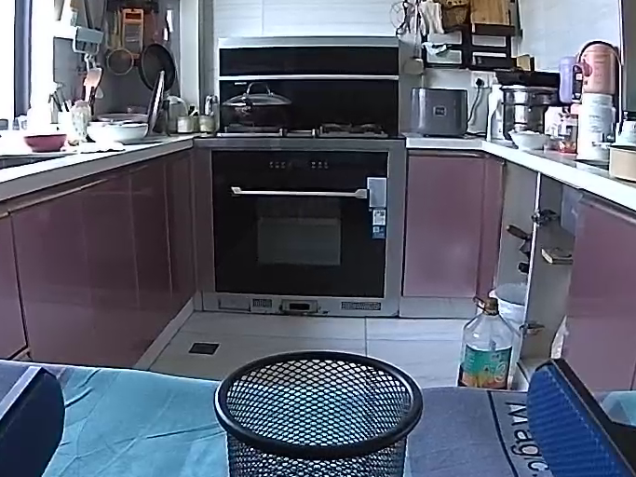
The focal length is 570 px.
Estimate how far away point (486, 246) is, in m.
2.306
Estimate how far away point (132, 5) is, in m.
2.690
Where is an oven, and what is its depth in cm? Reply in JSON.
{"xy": [304, 224], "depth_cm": 241.9}
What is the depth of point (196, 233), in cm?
246.9
